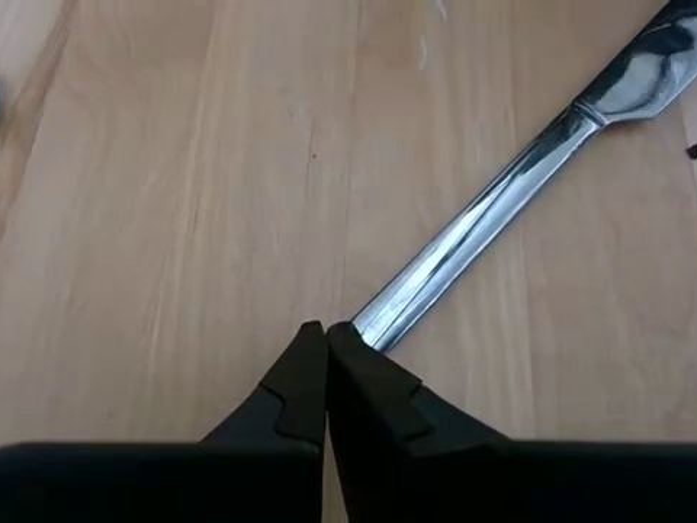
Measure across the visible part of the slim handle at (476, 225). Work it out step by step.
Actual size ≈ 1.0 cm
Endpoints: (461, 210), (491, 240)
Size in the image = sqrt((491 - 461)^2 + (240 - 210)^2) = 42 px
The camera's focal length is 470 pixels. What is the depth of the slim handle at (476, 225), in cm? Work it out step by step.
Distance = focal length * actual size / size in the image = 470 * 1.0 / 42 = 11.2 cm
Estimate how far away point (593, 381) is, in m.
0.10
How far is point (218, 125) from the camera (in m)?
0.13
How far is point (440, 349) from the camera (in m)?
0.11
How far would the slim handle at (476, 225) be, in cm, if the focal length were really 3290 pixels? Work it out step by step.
Distance = focal length * actual size / size in the image = 3290 * 1.0 / 42 = 78.3 cm
